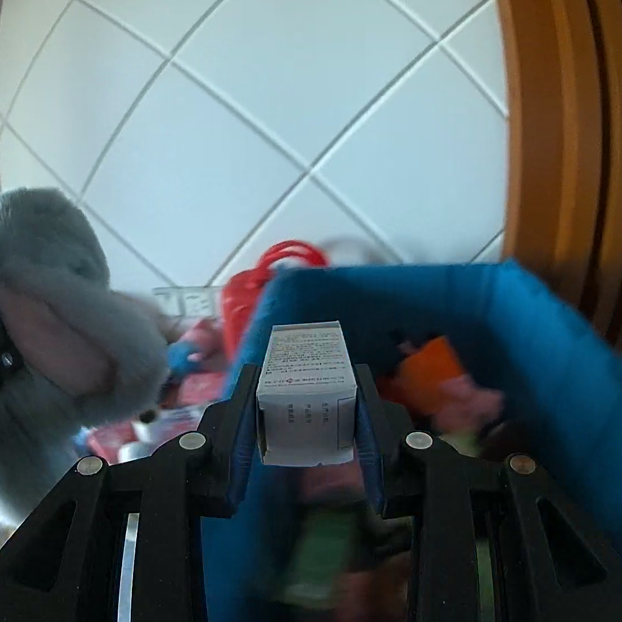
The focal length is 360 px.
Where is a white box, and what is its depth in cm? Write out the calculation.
Position in the image: (307, 382)
Endpoints: (256, 394), (355, 394)
Span in pixels = 355 - 256 = 99 px
Real span ≈ 2.9 cm
Distance from the camera = focal length × real span / span in pixels = 360 × 2.9 / 99 = 10.5 cm
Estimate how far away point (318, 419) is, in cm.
10.1
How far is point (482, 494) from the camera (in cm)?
6.2
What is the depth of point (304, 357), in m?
0.121
